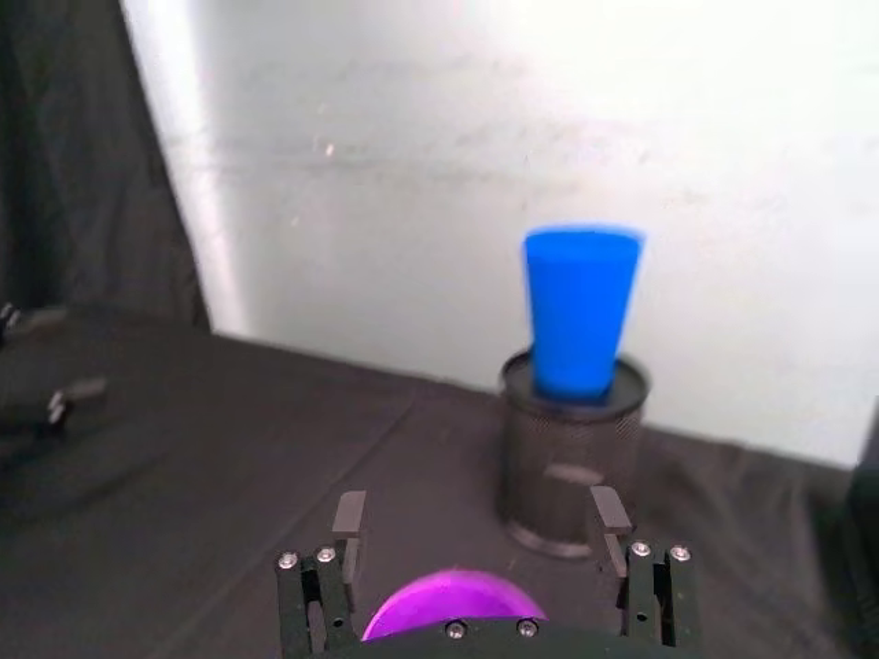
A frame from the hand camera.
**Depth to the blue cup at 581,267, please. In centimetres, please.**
Depth: 25.9 centimetres.

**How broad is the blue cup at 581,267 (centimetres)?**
I'd put it at 4.8 centimetres.

